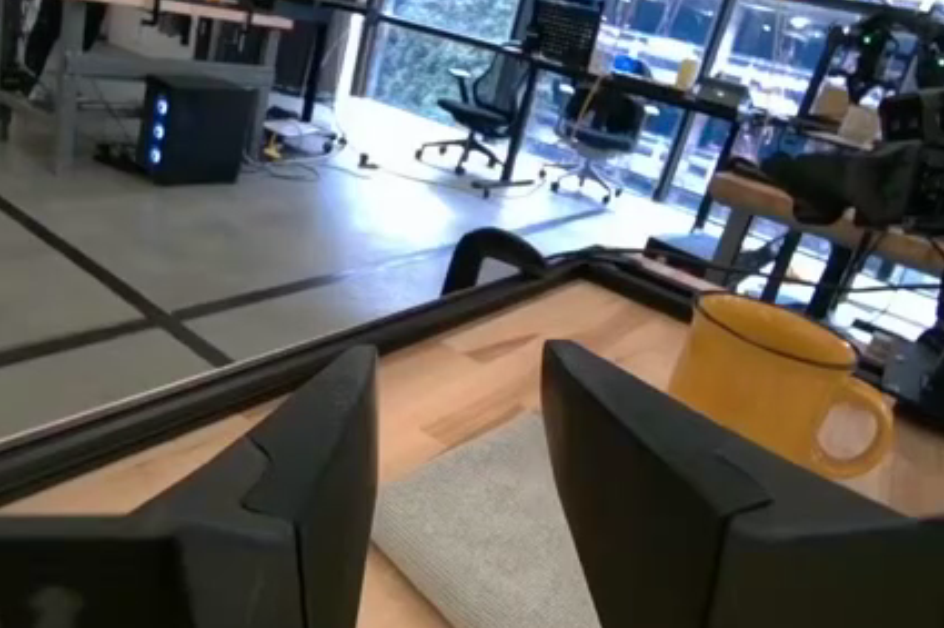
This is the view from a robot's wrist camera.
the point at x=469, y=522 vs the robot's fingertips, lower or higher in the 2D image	lower
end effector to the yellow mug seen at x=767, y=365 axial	31.0 cm
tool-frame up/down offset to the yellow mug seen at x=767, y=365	down 17.0 cm
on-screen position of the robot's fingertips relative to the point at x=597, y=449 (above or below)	above
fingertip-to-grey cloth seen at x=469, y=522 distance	27.2 cm
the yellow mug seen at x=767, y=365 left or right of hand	right
